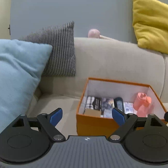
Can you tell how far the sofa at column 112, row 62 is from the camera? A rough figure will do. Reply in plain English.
Depth: 45cm.
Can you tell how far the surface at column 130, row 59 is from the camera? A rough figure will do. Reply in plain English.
Depth: 44cm.
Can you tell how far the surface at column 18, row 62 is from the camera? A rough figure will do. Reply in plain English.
Depth: 30cm.
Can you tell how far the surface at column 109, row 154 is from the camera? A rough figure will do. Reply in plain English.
Depth: 4cm.
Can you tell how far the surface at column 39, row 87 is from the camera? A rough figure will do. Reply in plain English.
Depth: 52cm.
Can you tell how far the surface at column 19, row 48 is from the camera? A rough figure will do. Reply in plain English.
Depth: 32cm.
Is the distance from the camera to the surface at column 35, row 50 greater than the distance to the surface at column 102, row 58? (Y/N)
N
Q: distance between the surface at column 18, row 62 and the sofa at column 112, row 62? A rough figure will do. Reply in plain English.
It's about 41cm.
